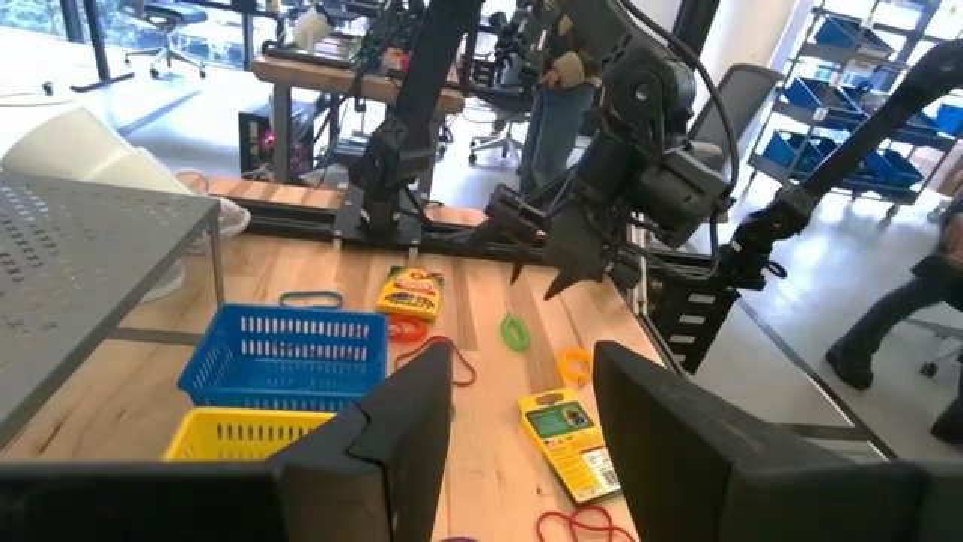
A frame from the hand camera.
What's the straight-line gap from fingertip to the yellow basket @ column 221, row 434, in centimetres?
Close to 32.5 centimetres.
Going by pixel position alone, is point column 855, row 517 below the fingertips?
Yes.
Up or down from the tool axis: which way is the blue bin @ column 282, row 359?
Move down.
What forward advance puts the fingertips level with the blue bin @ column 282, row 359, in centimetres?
31.9 centimetres forward.
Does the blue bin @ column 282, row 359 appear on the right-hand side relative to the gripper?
no
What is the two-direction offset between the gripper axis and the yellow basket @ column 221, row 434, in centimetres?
Go 20.0 centimetres left and 17.1 centimetres down.
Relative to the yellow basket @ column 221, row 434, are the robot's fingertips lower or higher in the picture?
The robot's fingertips are higher in the picture.
